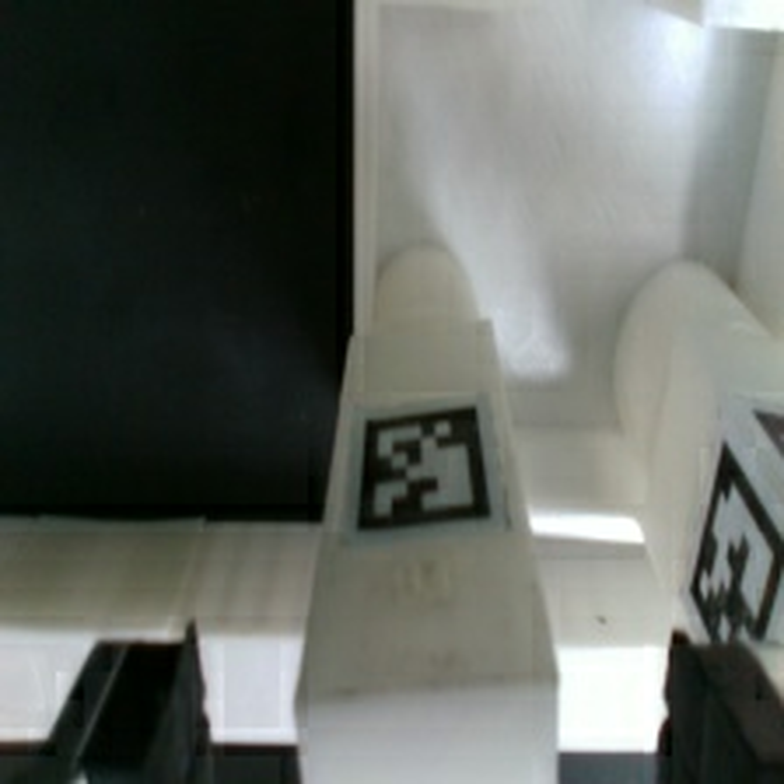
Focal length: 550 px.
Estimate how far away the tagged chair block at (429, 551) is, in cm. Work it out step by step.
Actual span: about 3.1 cm
Endpoints: (320, 551), (533, 551)
Span in the image = 533 - 320 = 213 px
Depth = focal length * actual span / span in the image = 550 * 3.1 / 213 = 8.0 cm
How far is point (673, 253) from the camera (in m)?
0.146
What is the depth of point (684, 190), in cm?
14.2
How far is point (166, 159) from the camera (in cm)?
14.1
